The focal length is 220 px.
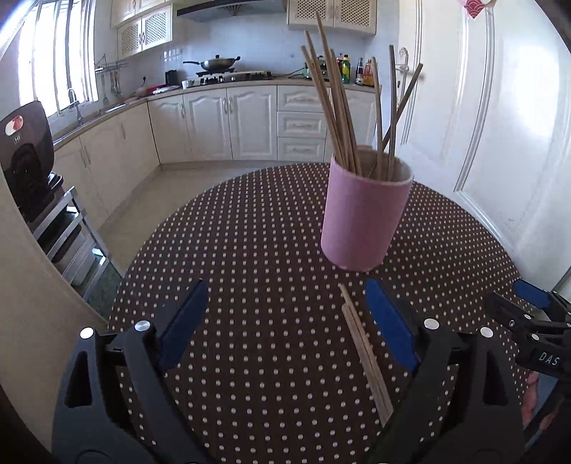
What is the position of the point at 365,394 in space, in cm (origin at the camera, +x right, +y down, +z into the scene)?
(6.0, 13.4, 12.4)

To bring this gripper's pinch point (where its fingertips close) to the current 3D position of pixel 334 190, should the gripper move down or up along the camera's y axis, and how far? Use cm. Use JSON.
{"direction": "up", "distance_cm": 6.1}

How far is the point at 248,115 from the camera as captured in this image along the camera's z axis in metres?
1.58

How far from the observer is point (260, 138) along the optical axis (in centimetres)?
170.6

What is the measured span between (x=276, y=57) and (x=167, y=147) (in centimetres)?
131.9

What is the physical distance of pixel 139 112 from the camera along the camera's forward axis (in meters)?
1.39

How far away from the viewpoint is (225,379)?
135mm

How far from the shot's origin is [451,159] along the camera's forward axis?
0.45m

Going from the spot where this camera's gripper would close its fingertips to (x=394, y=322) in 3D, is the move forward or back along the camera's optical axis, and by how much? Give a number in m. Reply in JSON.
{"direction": "back", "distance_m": 0.054}

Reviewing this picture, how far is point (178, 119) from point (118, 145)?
574 mm

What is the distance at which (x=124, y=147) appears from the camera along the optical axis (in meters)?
1.30

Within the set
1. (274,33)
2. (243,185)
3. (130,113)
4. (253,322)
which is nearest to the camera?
(253,322)

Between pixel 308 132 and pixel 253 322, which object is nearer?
pixel 253 322

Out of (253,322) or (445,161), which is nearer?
(253,322)

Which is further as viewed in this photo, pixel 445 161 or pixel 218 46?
pixel 218 46

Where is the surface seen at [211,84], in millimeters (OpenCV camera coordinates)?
(-587, -1058, 1413)

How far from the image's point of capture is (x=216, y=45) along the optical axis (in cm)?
153.9

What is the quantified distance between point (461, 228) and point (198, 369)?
0.39 meters

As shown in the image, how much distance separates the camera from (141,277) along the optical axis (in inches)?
8.01

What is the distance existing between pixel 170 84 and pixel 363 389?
8.088 ft

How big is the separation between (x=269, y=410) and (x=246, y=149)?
1845 millimetres

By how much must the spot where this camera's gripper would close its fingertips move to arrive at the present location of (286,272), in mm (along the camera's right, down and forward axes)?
(-1, 17, 90)

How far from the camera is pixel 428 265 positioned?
0.741 ft

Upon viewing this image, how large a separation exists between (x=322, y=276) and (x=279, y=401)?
0.421 feet

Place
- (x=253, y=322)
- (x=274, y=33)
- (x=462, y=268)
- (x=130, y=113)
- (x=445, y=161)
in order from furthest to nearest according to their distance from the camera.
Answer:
1. (x=274, y=33)
2. (x=130, y=113)
3. (x=445, y=161)
4. (x=462, y=268)
5. (x=253, y=322)

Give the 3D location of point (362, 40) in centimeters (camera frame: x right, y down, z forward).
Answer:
(67.5, -163.3, 142.4)

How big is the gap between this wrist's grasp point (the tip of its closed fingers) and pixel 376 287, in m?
0.05
